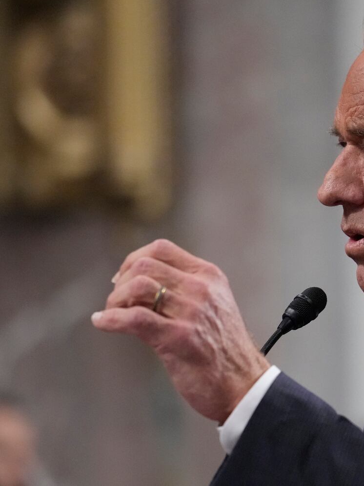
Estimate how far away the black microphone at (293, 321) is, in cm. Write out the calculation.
Opposite edges: (260, 349), (327, 300)
Real size across the view ≈ 6.4 cm
Size in pixels = √((327 - 260)² + (349 - 300)²) = 83 px
Focal length ≈ 5440 px
Depth = focal length · real size / size in pixels = 5440 · 6.4 / 83 = 419.5 cm
